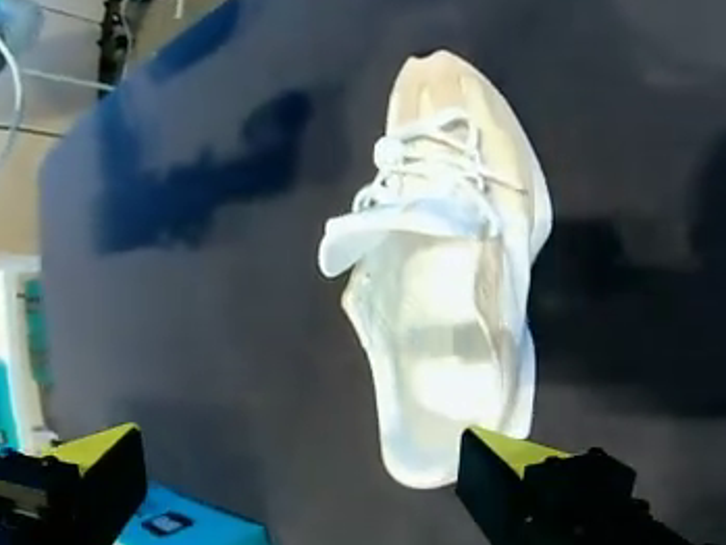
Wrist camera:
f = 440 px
Checking: how far is the surface at (x=329, y=88) from my camera right now (meters)? 0.387
Camera distance of the surface at (x=650, y=485) (meters)? 0.248
Is the surface at (x=467, y=383) less than 0.2 m from the camera? (Y/N) N
From the camera, how far is the surface at (x=554, y=288) (meters)? 0.294
Kindly provide the distance between the surface at (x=184, y=182) and the surface at (x=467, y=383). [meters] 0.414
which is deeper the surface at (x=548, y=157) or the surface at (x=184, y=182) surface at (x=184, y=182)
distance from the surface at (x=554, y=288) to the surface at (x=194, y=431) (meters)? 0.443
